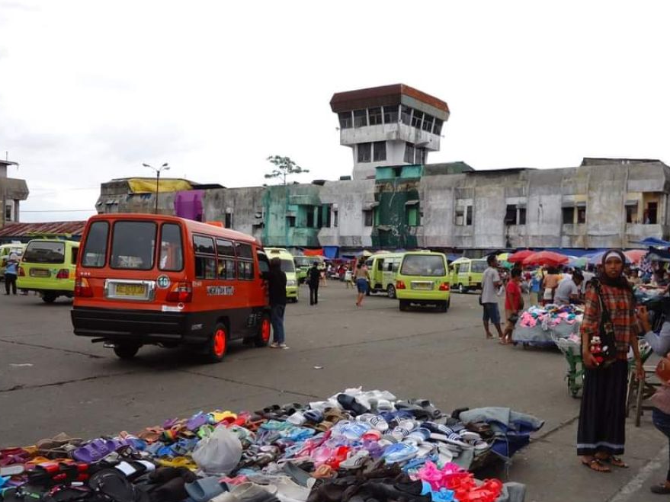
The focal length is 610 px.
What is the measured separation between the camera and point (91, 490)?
12.6 ft

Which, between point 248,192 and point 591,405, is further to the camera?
point 248,192

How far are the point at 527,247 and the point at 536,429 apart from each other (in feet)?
139

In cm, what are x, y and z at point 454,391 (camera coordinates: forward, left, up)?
(833, -164, -194)

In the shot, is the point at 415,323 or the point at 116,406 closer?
the point at 116,406

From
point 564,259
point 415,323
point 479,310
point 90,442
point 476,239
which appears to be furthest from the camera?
point 476,239

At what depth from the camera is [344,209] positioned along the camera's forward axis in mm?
56247

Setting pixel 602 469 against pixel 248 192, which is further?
pixel 248 192

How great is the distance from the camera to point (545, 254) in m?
29.5

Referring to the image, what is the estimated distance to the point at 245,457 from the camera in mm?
4599

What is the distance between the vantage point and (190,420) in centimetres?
551

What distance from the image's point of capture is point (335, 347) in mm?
12381

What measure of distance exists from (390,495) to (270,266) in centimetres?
907

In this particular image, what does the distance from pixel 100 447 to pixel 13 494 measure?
865mm

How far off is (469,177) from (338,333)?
3732cm

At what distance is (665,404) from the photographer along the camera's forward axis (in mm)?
3619

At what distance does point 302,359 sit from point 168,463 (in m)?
6.53

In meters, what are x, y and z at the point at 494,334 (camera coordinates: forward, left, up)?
(15.26, -4.03, -2.12)

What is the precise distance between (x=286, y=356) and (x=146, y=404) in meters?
4.05

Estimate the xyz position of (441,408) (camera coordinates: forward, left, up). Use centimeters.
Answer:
(740, -130, -192)

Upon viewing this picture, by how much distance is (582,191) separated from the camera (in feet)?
142

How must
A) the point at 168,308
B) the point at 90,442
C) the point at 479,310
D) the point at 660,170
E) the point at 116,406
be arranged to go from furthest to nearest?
the point at 660,170 > the point at 479,310 > the point at 168,308 > the point at 116,406 > the point at 90,442

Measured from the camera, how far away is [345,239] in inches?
2199
